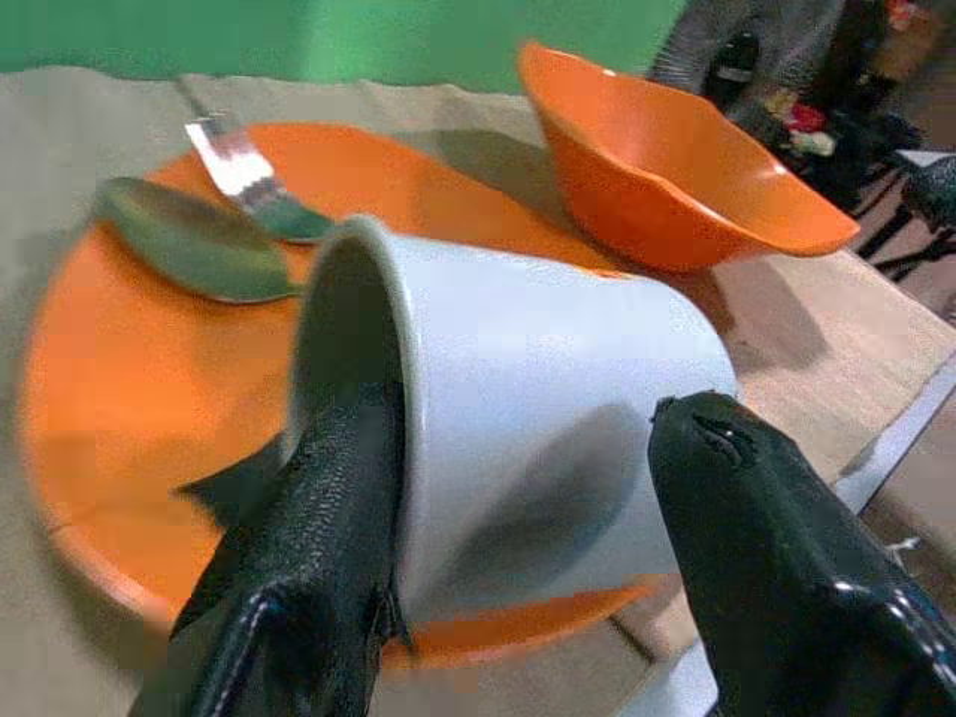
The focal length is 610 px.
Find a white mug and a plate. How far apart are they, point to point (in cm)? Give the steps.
White mug: at (535, 365), depth ≈ 9.9 cm
Plate: at (154, 381), depth ≈ 16.5 cm
Difference in the image plane ≈ 9.8 cm
Depth difference = 16.5 − 9.9 = 6.6 cm
Total distance = √(difference in the image plane² + depth difference²) = √(9.8² + 6.6²) = 11.8 cm
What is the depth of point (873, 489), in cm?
27.6
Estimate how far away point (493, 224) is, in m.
0.285
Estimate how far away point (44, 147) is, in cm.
22.9
